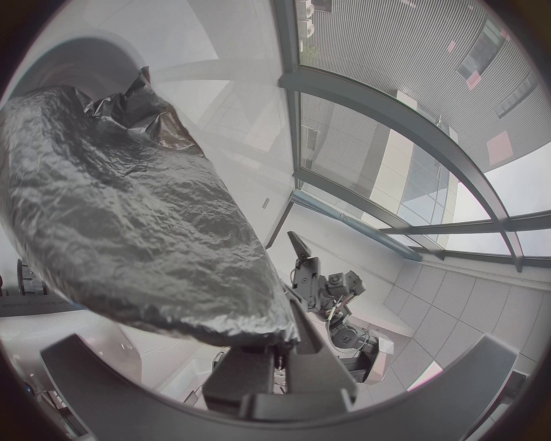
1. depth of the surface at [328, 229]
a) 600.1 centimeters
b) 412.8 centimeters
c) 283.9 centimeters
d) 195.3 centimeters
c)
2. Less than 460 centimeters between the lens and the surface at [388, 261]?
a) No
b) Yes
b)
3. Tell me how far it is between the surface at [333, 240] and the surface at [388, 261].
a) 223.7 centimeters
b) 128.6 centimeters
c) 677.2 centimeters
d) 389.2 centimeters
b)
